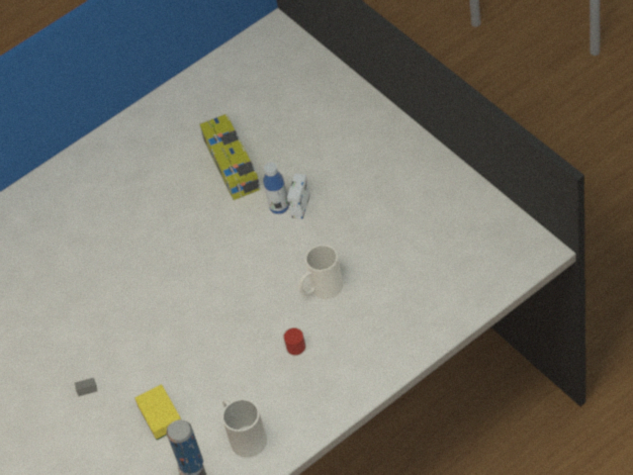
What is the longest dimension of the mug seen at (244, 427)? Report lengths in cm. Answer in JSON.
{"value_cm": 13}
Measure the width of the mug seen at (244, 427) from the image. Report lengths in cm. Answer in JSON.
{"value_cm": 8}
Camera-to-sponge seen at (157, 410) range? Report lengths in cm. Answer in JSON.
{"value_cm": 379}
